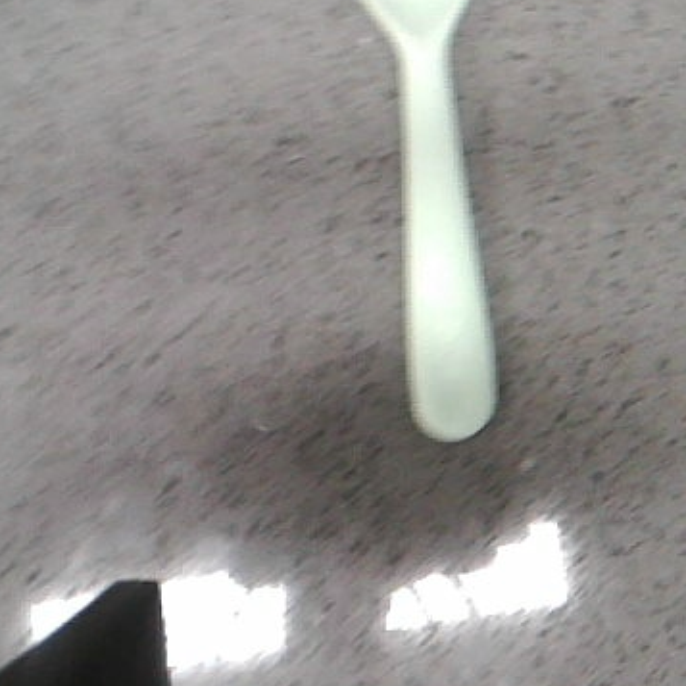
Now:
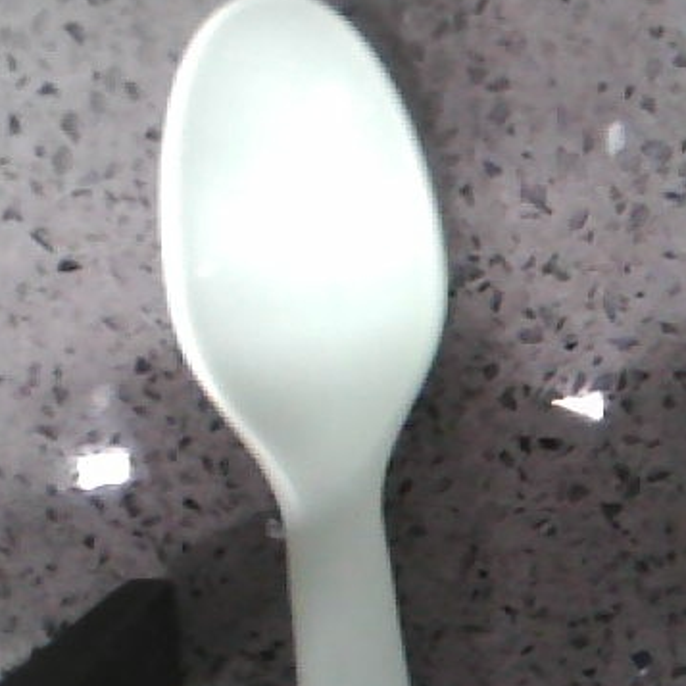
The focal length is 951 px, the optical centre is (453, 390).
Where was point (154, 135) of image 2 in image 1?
out of view
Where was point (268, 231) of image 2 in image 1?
out of view
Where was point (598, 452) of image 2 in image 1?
[539, 64]
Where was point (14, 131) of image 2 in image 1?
out of view
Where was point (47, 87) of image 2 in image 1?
out of view
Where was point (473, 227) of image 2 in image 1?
out of view
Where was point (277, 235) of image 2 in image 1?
out of view
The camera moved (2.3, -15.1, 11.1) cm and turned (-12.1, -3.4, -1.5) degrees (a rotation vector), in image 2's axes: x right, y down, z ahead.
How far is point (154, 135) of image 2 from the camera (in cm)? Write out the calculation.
In image 1: out of view, so can't triangulate
Estimated depth ~ 11.6 cm
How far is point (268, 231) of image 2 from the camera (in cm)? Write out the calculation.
In image 1: out of view, so can't triangulate
Estimated depth ~ 10.9 cm
